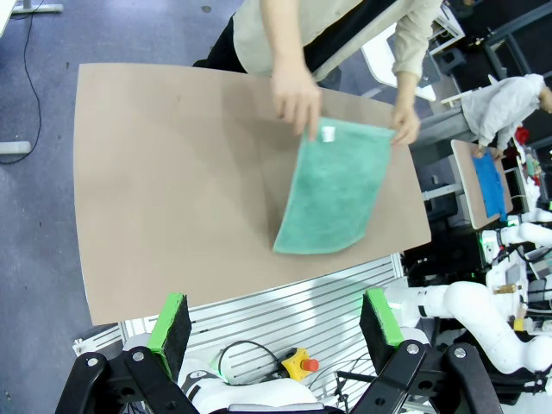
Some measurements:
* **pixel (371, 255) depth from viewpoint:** 94 cm
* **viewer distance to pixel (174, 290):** 62 cm
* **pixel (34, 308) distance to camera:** 106 cm
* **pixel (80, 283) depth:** 121 cm
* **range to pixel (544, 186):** 298 cm
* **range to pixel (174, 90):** 71 cm
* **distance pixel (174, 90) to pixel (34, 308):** 116 cm
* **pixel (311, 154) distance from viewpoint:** 66 cm
